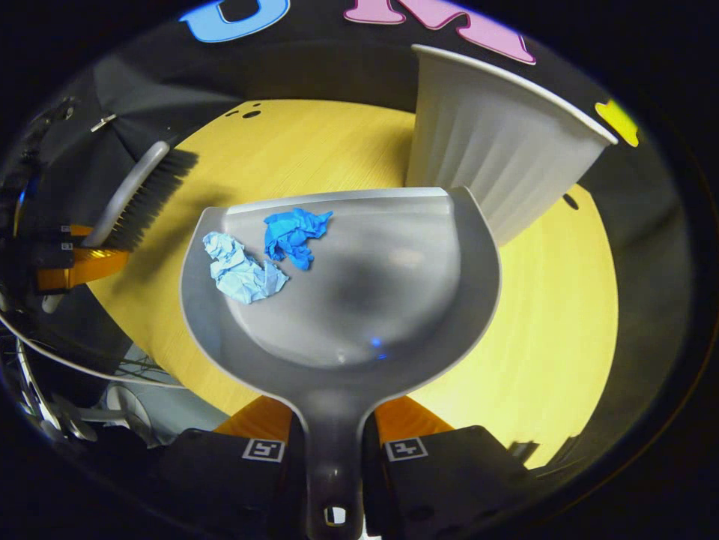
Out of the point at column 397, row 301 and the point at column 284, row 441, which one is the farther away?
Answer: point at column 397, row 301
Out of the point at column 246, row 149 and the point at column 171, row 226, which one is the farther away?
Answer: point at column 246, row 149
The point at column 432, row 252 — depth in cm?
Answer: 16.1
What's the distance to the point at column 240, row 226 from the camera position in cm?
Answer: 16.5
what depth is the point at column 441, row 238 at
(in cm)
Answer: 16.3
